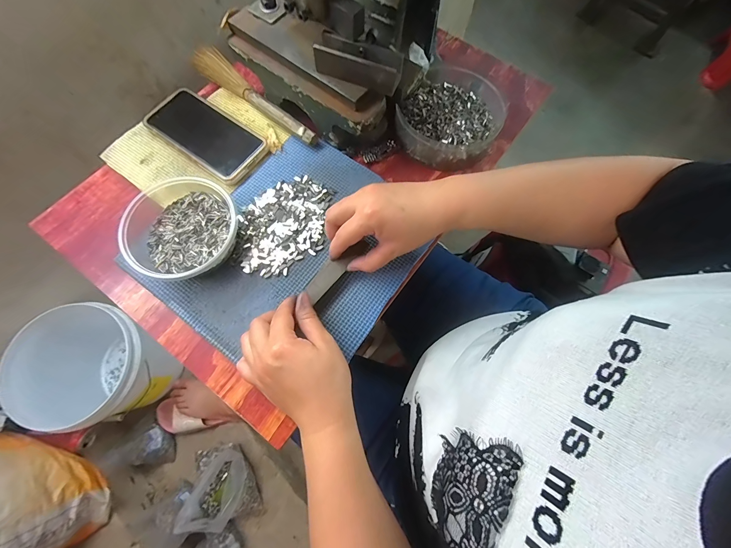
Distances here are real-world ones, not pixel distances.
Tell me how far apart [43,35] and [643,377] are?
0.744 m

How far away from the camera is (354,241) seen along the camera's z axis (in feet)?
0.980

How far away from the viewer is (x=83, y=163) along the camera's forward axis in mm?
519

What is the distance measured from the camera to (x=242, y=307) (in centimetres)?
33.8

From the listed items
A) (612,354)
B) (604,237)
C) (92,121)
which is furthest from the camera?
(92,121)

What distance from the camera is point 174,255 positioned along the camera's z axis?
32.8 centimetres

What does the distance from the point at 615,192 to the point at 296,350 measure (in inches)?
12.83

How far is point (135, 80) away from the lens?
0.510 metres

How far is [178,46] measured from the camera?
20.28 inches

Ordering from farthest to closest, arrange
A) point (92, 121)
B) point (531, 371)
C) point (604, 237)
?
point (92, 121), point (604, 237), point (531, 371)

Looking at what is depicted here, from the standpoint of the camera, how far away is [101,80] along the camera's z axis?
482mm

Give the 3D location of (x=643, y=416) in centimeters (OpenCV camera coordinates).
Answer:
(15.3, 7.9, 17.1)

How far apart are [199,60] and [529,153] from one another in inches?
65.91

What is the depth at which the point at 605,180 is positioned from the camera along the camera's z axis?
295mm

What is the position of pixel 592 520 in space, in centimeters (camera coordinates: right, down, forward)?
(11.4, 12.4, 15.5)

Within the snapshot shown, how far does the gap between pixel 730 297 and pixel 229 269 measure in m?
0.394

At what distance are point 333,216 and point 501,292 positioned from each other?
320 mm

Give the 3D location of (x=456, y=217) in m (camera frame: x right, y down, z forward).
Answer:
(0.087, -0.055, 0.297)

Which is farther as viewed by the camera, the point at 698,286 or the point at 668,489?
the point at 698,286

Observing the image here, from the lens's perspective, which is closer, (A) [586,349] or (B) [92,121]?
(A) [586,349]

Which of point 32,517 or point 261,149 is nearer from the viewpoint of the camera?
point 261,149

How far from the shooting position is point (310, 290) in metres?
0.331

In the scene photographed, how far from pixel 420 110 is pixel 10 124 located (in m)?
0.573
